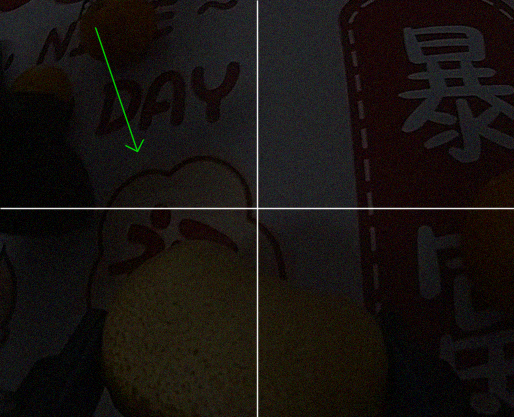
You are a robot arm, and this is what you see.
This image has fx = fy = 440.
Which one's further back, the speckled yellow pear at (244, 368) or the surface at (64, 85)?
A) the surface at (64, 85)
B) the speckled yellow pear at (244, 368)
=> A
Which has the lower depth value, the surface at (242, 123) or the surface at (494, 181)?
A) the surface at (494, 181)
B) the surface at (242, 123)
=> A
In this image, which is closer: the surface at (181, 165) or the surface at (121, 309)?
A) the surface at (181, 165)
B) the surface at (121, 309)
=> B
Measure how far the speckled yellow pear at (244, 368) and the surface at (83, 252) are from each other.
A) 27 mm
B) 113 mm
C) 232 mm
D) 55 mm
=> B
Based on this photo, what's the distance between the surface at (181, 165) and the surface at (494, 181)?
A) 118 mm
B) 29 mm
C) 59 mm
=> A
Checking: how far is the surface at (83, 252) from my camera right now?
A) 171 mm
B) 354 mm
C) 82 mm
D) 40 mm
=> A
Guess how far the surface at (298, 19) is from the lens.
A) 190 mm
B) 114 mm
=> A
